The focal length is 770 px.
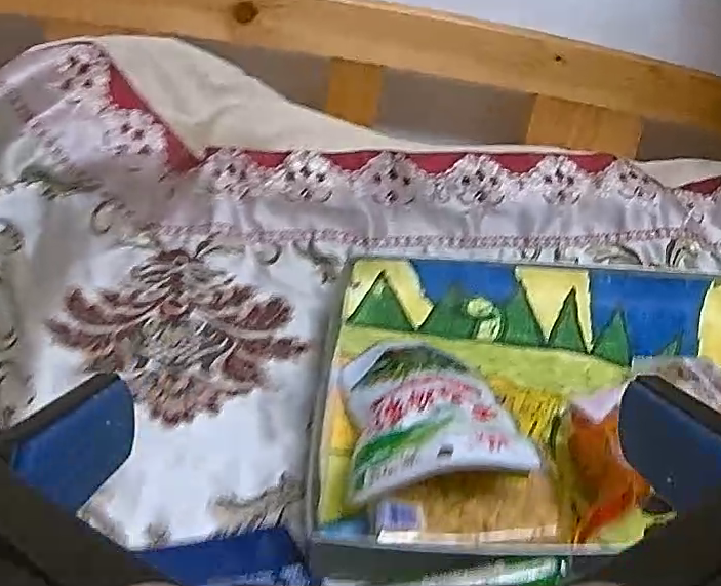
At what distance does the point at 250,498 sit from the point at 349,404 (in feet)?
0.27

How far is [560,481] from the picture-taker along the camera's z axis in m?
0.38

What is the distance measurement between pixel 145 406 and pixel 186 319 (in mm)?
91

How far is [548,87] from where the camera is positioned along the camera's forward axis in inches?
25.95

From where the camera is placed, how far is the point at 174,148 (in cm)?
52.7

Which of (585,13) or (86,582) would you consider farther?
(585,13)

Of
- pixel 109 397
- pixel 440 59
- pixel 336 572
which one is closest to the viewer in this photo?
pixel 109 397

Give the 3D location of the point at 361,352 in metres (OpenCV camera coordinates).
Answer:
(0.001, 0.037, 0.472)

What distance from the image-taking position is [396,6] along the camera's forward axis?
0.63 metres

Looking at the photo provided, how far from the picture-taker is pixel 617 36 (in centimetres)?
70.4

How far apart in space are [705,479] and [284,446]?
322 mm

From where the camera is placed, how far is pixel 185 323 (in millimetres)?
481

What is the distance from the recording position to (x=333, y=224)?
1.940 feet

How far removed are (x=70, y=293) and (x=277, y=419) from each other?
17.6 cm

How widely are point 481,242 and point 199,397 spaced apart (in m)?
0.27

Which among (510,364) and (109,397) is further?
(510,364)

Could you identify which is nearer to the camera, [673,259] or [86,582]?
[86,582]

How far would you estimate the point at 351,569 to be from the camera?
12.79 inches

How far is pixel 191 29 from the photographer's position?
0.61 meters

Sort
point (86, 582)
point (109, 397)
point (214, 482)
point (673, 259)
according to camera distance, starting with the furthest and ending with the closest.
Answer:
point (673, 259) > point (214, 482) > point (109, 397) > point (86, 582)

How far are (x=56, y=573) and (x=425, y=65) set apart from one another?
625mm

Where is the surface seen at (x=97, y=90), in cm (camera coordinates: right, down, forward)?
(-19.3, -14.3, 51.8)

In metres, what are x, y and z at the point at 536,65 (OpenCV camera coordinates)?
(0.159, -0.202, 0.649)
